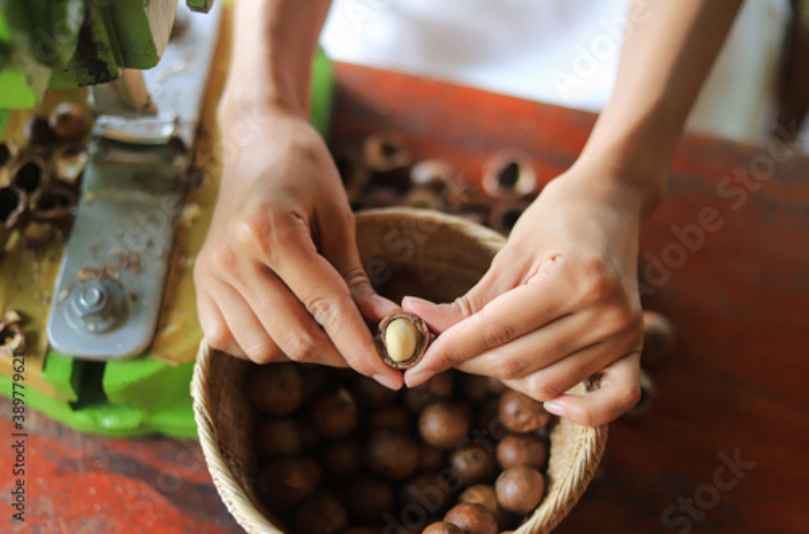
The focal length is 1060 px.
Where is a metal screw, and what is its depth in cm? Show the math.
Position in the image: (96, 306)
Opposite edges: (70, 322), (122, 288)
Size in pixels = √((122 − 70)² + (322 − 288)²) = 62 px
Real size ≈ 2.2 cm
Depth = focal length × real size / size in pixels = 1060 × 2.2 / 62 = 37.6 cm
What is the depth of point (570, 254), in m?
0.333
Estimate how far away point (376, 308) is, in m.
0.344
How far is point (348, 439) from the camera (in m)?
0.396
